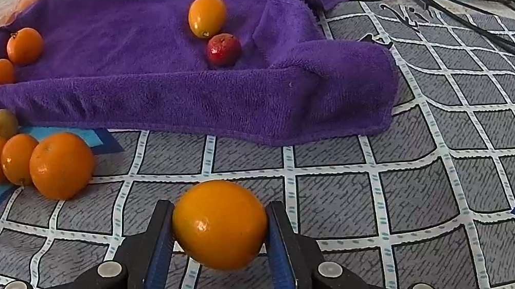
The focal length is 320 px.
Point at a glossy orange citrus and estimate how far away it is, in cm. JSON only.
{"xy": [220, 224], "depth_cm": 10.0}
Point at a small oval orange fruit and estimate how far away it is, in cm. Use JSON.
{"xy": [207, 15], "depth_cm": 23.9}
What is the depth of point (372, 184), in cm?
13.9
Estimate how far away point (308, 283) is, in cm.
7.4
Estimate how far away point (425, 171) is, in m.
0.14
